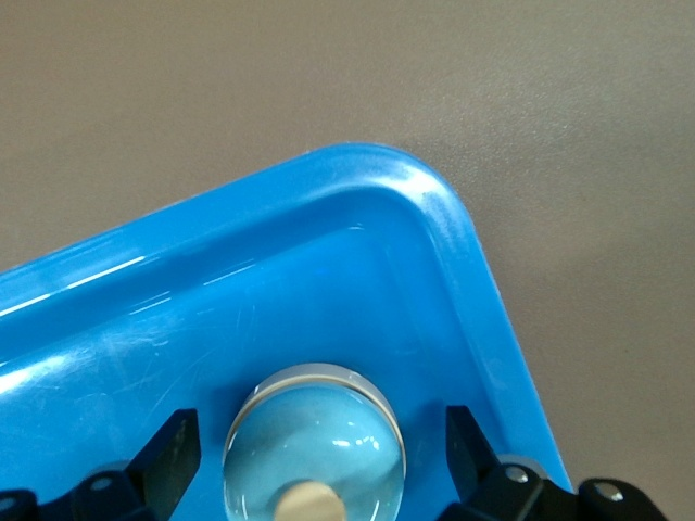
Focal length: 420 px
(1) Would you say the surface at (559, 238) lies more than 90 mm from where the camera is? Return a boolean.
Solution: true
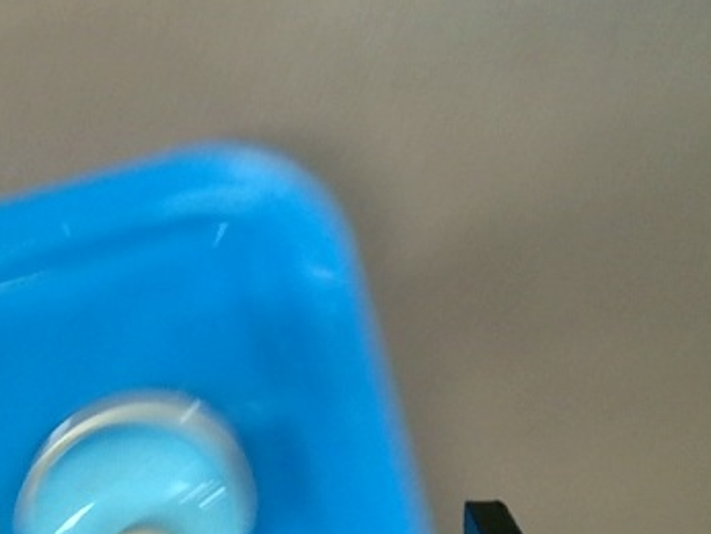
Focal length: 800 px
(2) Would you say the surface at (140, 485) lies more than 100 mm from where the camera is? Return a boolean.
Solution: true
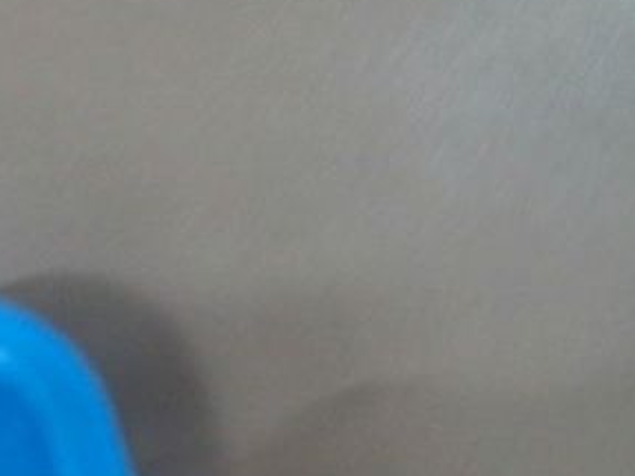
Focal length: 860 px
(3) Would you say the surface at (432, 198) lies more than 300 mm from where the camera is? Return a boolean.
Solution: false
